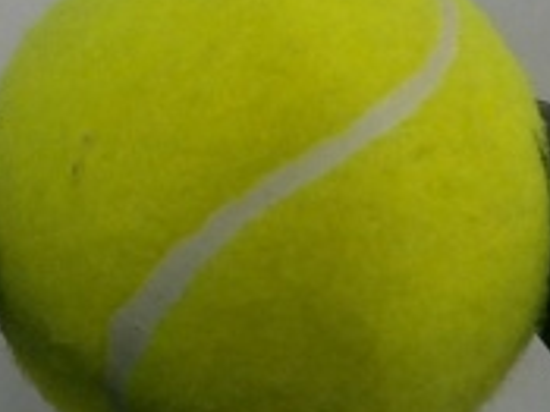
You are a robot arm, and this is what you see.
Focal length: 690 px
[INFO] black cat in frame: 0
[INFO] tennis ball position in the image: (262, 202)
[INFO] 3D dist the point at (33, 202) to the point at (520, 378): 4.8 inches
